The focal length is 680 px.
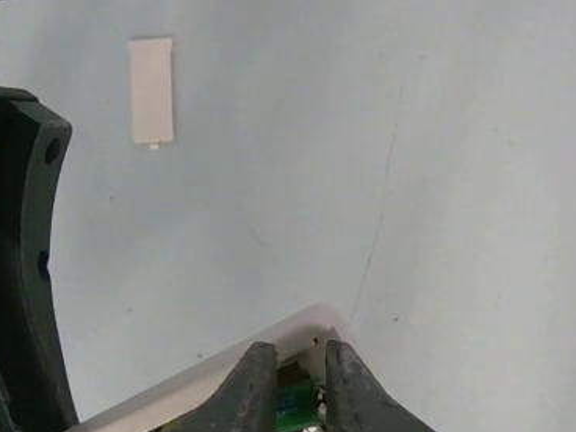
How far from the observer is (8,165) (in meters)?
0.18

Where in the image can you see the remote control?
(166, 407)

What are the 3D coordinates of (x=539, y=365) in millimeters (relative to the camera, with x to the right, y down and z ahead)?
(143, 85, 373)

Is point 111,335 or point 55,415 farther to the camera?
point 111,335

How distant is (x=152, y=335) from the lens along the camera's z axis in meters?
0.39

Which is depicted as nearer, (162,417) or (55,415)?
(162,417)

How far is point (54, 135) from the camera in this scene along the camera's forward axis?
0.18 metres

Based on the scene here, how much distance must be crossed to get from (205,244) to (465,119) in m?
0.17

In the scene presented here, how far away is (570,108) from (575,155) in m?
0.03

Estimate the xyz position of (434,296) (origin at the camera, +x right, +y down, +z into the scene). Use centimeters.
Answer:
(8.4, 4.6, 38.2)

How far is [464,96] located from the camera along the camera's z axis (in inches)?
15.52

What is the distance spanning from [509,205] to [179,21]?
0.729 ft

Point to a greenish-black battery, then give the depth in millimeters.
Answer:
(298, 403), 145 millimeters

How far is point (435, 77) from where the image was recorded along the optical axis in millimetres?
397

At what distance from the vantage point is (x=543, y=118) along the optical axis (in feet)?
1.28

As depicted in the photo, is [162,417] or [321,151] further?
[321,151]

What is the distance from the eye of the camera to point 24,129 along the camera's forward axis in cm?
17.7

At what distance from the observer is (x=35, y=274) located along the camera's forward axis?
18.6cm
